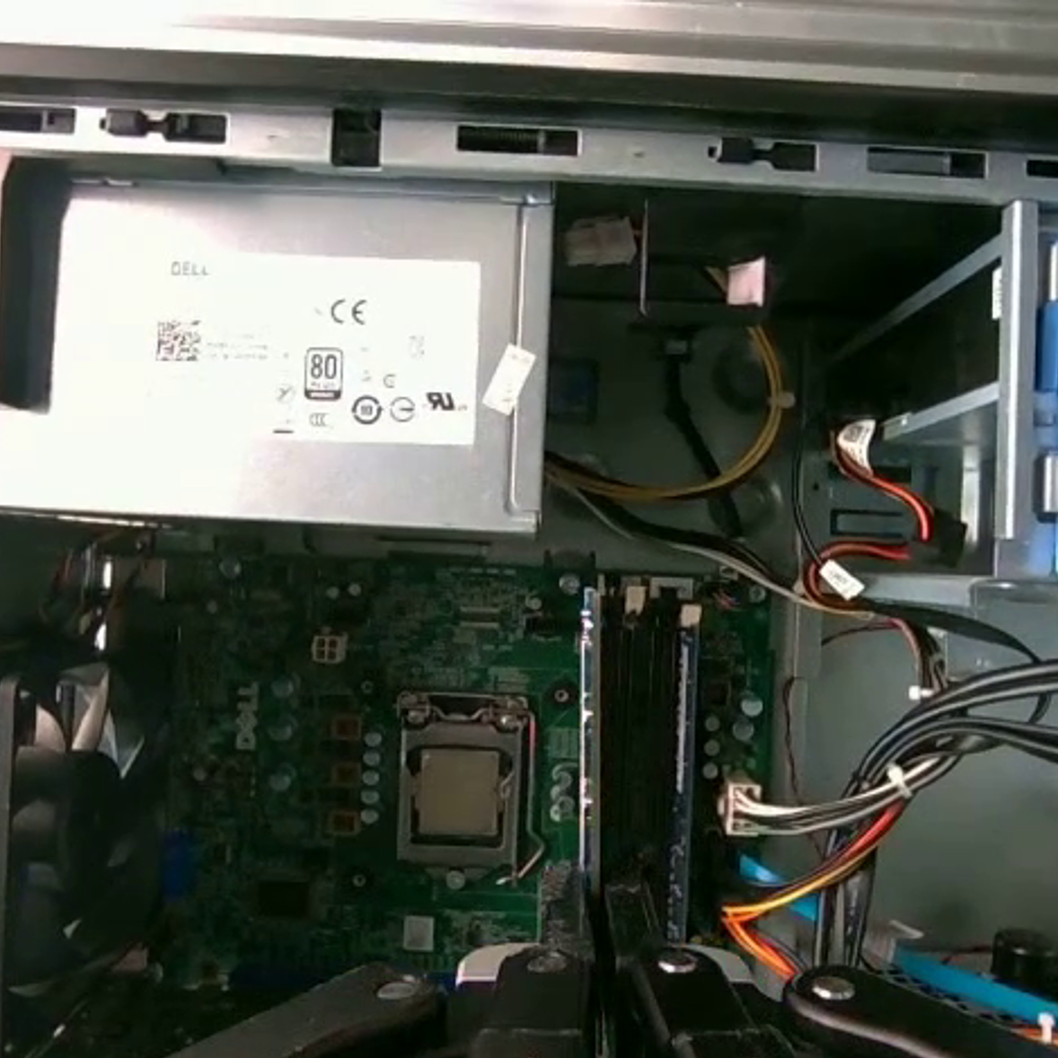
Can you confirm whether the CPU socket is narrower than 70 mm? Format: JSON
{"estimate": true}
is the white label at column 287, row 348 narrow enough for a gripper opening of 100 mm? Format: JSON
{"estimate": true}
Thinking about the white label, would the CPU socket need to go farther away from the camera or closer to the camera to end up in the same spot? Format: JSON
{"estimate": "closer"}
